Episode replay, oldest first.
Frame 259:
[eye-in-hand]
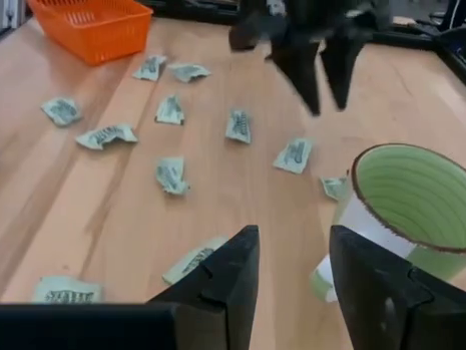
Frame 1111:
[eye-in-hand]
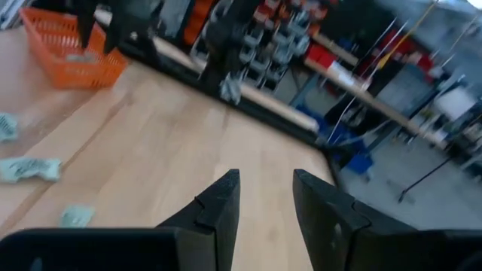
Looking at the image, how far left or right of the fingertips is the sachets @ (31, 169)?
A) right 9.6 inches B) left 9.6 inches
B
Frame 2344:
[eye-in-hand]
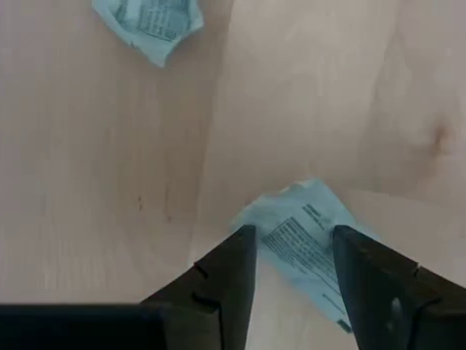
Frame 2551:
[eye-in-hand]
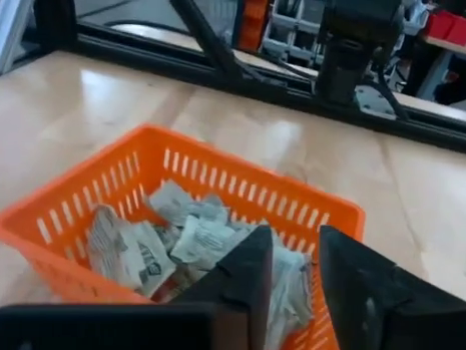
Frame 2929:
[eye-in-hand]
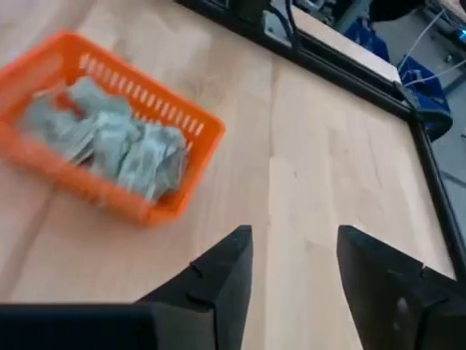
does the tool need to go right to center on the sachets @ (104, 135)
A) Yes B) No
B
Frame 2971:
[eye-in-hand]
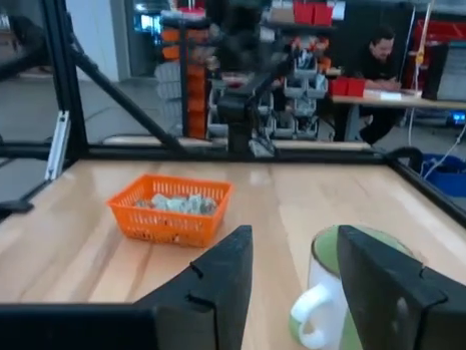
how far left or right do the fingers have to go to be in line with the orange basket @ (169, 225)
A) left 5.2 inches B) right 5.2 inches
A
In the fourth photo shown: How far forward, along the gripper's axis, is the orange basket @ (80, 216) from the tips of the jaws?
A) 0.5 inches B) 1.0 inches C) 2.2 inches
C
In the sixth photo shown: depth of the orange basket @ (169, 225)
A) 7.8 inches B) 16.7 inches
B
